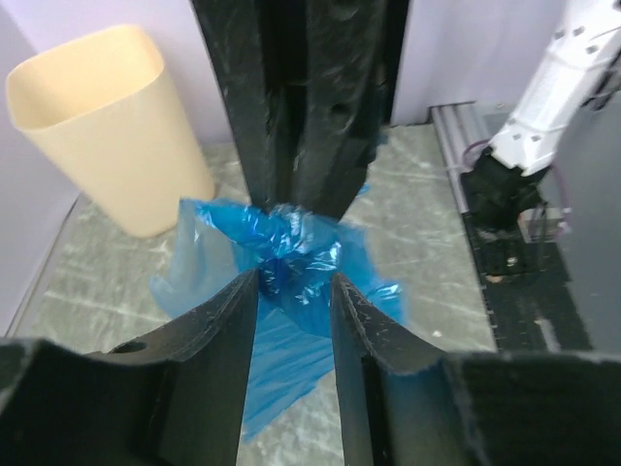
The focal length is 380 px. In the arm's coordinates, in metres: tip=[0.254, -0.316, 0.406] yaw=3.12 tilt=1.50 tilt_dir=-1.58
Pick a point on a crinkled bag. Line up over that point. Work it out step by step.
Crinkled bag: at (296, 247)
Where the gripper would land: (356, 432)
Gap right in the image ≈ 0.003 m
Gap up in the image ≈ 0.007 m
Image right, in the arm's axes = (cos(yaw), sin(yaw)) = (cos(3.12), sin(3.12)) = (-1.000, 0.022)
Image up, in the arm's axes = (-sin(yaw), cos(yaw)) = (-0.022, -1.000)
Move = gap right * image right + gap up * image up = 0.003 * (-1.000, 0.022) + 0.007 * (-0.022, -1.000) = (-0.003, -0.007) m
New position = tip + move = (0.254, -0.316) + (-0.003, -0.007) = (0.251, -0.323) m
Distance to move = sqrt((-0.003)^2 + (-0.007)^2) = 0.008 m
Lined up before moving (within 0.02 m)? 0.008 < 0.02, so yes
